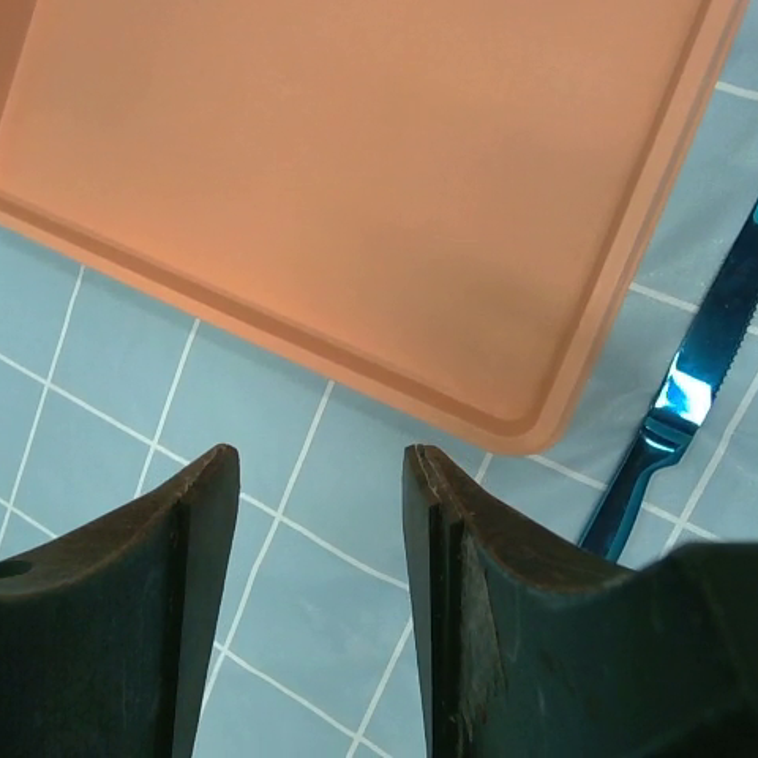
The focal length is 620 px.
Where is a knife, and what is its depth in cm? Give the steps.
Pixel: (684, 401)
Edge pixels: (675, 357), (723, 381)
Size in the image = sqrt((723 - 675)^2 + (381 - 357)^2) = 54 px
Real size ≈ 2.0 cm
Distance from the camera = focal length * real size / size in the image = 620 * 2.0 / 54 = 23.0 cm
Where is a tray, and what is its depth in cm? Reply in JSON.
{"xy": [406, 193], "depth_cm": 27.1}
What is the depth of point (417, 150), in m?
0.27
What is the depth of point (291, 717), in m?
0.32
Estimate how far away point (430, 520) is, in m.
0.10
